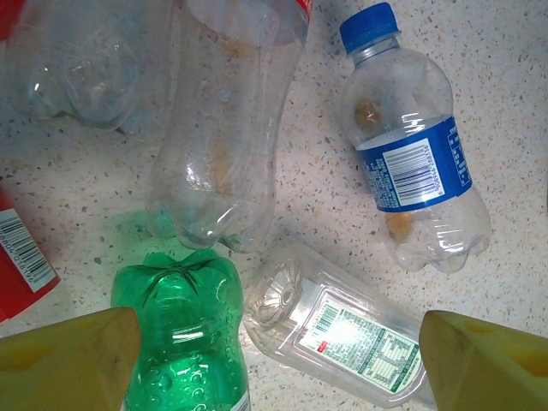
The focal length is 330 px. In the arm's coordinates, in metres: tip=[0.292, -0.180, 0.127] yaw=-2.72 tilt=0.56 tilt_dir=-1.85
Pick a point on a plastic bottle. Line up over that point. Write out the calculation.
Plastic bottle: at (396, 109)
Where the gripper would land: (225, 272)
Error right in the picture ≈ 0.095 m
Error up in the picture ≈ 0.081 m
Picture right, in the arm's axes = (cos(yaw), sin(yaw)) = (cos(-2.72), sin(-2.72)) = (-0.912, -0.409)
Picture up, in the arm's axes = (-sin(yaw), cos(yaw)) = (0.409, -0.912)
Move = error right × picture right + error up × picture up = 0.095 × (-0.912, -0.409) + 0.081 × (0.409, -0.912) = (-0.054, -0.113) m
Goal = tip + move = (0.292, -0.180) + (-0.054, -0.113) = (0.238, -0.293) m
Distance to move = √((-0.054)² + (-0.113)²) = 0.125 m
Already lined up (within 0.02 m)? 0.125 ≥ 0.02, so no
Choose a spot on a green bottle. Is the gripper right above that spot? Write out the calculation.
Green bottle: at (187, 301)
Where the gripper would land: (225, 272)
Error right in the picture ≈ -0.018 m
Error up in the picture ≈ -0.011 m
Picture right, in the arm's axes = (cos(yaw), sin(yaw)) = (cos(-2.72), sin(-2.72)) = (-0.912, -0.409)
Picture up, in the arm's axes = (-sin(yaw), cos(yaw)) = (0.409, -0.912)
Move = error right × picture right + error up × picture up = -0.018 × (-0.912, -0.409) + (-0.011) × (0.409, -0.912) = (0.012, 0.017) m
Goal = tip + move = (0.292, -0.180) + (0.012, 0.017) = (0.304, -0.163) m
Distance to move = √(0.012² + 0.017²) = 0.021 m
Lined up (within 0.02 m)? 0.021 ≥ 0.02, so no
